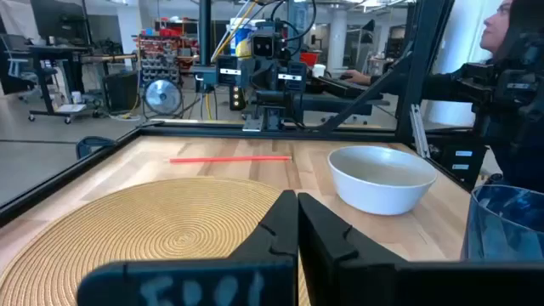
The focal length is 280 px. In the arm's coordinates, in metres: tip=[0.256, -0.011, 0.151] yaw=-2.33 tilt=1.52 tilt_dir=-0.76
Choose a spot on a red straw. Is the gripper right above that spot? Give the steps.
Red straw: pixel (235, 158)
Where the gripper would land: below the image
Gap right in the image ≈ -0.071 m
Gap up in the image ≈ 0.324 m
Image right, in the arm's axes = (cos(yaw), sin(yaw)) = (cos(-2.33), sin(-2.33)) = (-0.688, -0.725)
Image up, in the arm's axes = (-sin(yaw), cos(yaw)) = (0.725, -0.688)
Move = gap right × image right + gap up × image up = -0.071 × (-0.688, -0.725) + 0.324 × (0.725, -0.688) = (0.284, -0.171) m
Goal = tip + move = (0.256, -0.011) + (0.284, -0.171) = (0.540, -0.182) m
Distance to move = √(0.284² + (-0.171)²) = 0.332 m
Lined up (within 0.02 m)? 0.332 ≥ 0.02, so no
